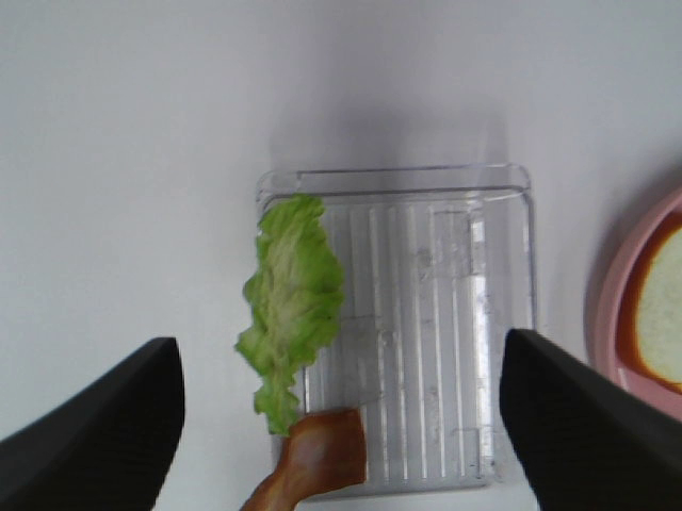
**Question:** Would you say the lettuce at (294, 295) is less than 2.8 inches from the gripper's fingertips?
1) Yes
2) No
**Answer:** 2)

